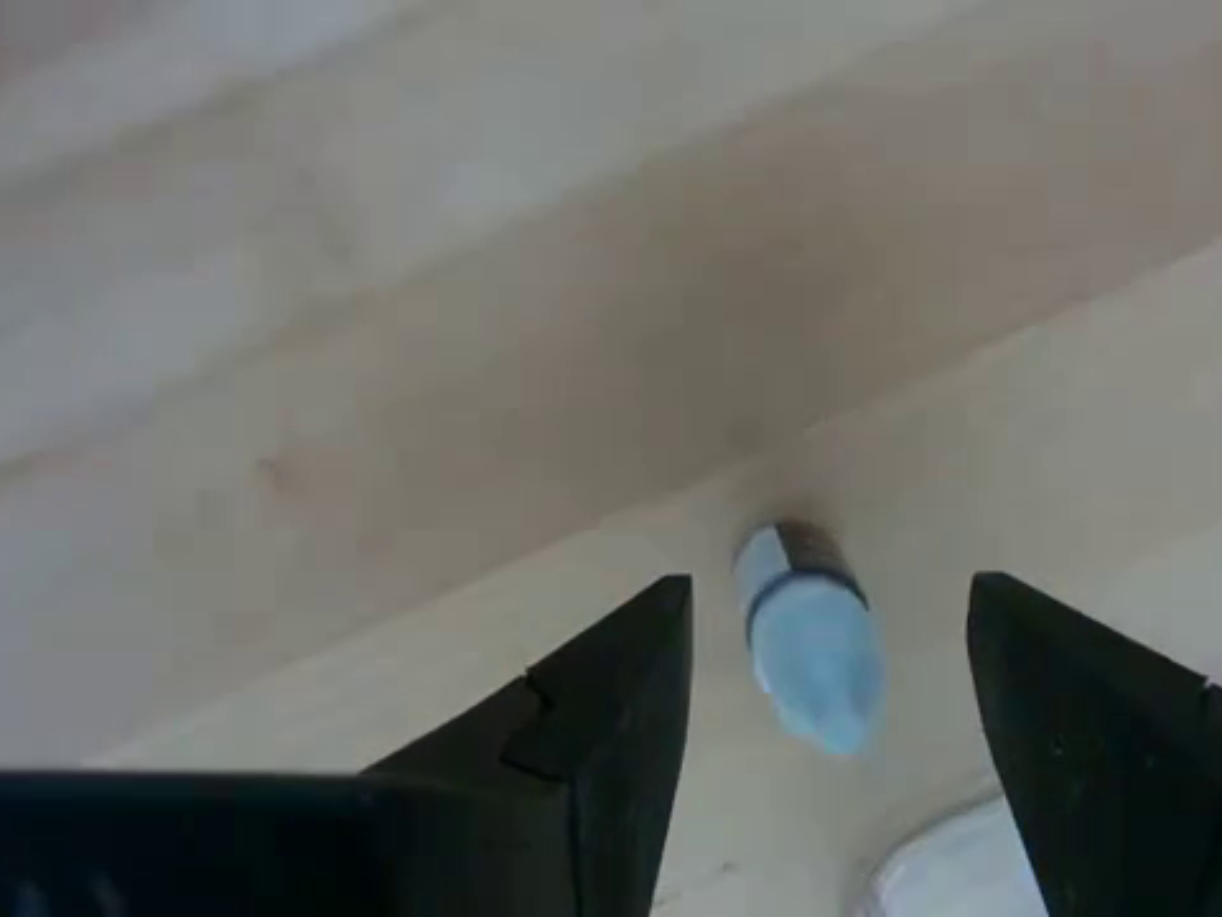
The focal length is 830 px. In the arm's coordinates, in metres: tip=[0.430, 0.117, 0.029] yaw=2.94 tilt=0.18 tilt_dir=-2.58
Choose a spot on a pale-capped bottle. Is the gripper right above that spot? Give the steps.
Pale-capped bottle: at (805, 640)
Spot straight below the gripper: (758, 524)
Gap right in the picture ≈ 0.005 m
Gap up in the picture ≈ -0.013 m
Picture right, in the arm's axes = (cos(yaw), sin(yaw)) = (cos(2.94), sin(2.94)) = (-0.980, 0.200)
Picture up, in the arm's axes = (-sin(yaw), cos(yaw)) = (-0.200, -0.980)
Move = gap right × picture right + gap up × picture up = 0.005 × (-0.980, 0.200) + (-0.013) × (-0.200, -0.980) = (-0.002, 0.014) m
Target = tip + move = (0.430, 0.117) + (-0.002, 0.014) = (0.428, 0.131) m
Length of the move = √((-0.002)² + 0.014²) = 0.014 m
Lined up (within 0.02 m)? 0.014 < 0.02, so yes
